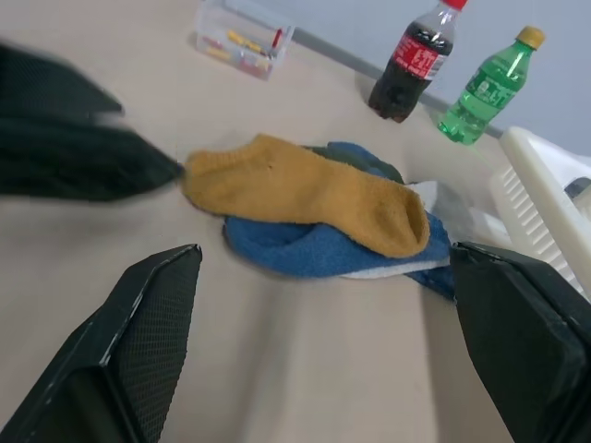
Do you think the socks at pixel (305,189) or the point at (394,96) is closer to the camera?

The socks at pixel (305,189).

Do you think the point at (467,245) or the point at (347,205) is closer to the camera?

The point at (467,245).

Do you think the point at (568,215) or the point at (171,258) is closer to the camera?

The point at (171,258).

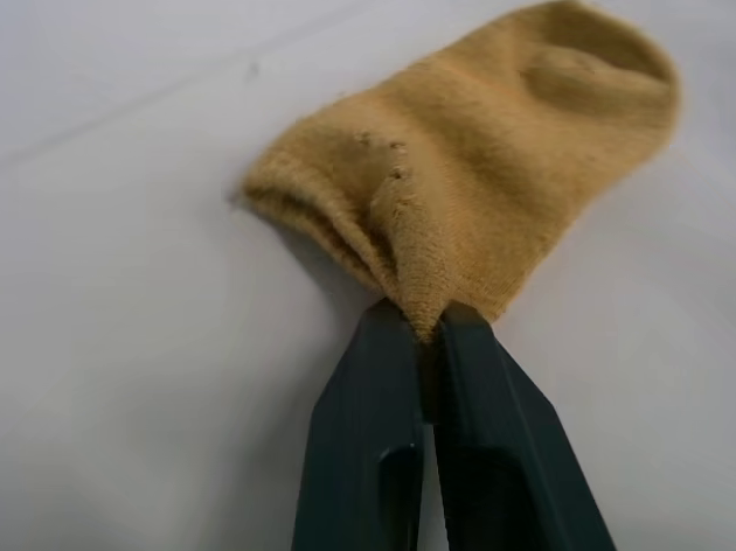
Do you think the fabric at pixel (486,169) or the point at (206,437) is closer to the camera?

The point at (206,437).

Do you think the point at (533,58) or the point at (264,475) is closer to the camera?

The point at (264,475).

